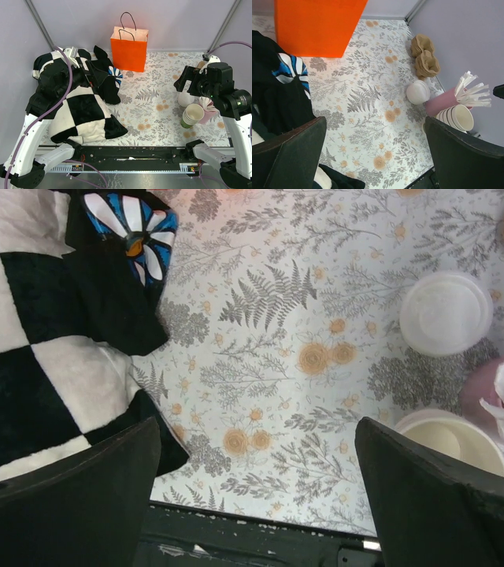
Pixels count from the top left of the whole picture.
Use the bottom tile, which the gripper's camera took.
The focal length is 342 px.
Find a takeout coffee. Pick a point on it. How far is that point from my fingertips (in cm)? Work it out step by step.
Where the fingertips would meet: pixel (257, 424), depth: about 14.9 cm
Takeout coffee: pixel (446, 312), depth: about 38.3 cm
Forward = object depth - fingertip depth = 38.3 - 14.9 = 23.4 cm
Right of the fingertips: about 21.2 cm
Down from the fingertips: about -9.6 cm
Total distance = sqrt(forward^2 + right^2 + down^2) = sqrt(23.4^2 + 21.2^2 + (-9.6)^2) = 33.0 cm
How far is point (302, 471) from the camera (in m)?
0.482
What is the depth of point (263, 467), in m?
0.503
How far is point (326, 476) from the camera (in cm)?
47.0
